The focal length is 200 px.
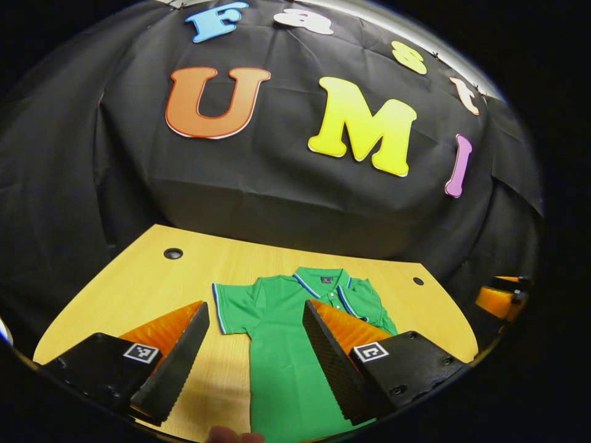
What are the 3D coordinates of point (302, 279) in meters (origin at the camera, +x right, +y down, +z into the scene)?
(0.022, 0.165, 0.475)

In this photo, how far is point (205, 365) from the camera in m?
0.20

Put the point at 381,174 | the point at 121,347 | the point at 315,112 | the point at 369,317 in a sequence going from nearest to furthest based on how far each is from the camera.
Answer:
the point at 121,347, the point at 369,317, the point at 315,112, the point at 381,174

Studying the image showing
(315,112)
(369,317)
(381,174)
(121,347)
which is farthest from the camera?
(381,174)

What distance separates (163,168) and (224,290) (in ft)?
1.43

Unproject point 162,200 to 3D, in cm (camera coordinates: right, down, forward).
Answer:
(-40.7, -7.8, 50.4)

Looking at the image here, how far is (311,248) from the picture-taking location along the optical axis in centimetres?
63.8

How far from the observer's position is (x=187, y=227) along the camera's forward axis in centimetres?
55.8

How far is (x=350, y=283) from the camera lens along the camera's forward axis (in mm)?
505

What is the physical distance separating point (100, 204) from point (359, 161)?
86.6cm

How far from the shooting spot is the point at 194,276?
387 millimetres

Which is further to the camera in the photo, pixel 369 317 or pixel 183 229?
pixel 183 229

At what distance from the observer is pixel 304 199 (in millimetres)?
551

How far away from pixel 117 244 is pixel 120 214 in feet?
0.53

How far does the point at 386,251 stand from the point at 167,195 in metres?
0.79

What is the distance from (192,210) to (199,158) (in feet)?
0.59

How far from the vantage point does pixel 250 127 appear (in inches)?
18.48

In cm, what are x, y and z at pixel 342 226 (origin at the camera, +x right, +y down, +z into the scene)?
(15.0, 1.6, 60.9)

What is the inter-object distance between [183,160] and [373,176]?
564mm

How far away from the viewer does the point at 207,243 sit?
52.9 centimetres

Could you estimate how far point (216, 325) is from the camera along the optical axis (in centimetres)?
28.4

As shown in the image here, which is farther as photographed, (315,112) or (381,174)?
(381,174)

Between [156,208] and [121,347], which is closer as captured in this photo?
[121,347]
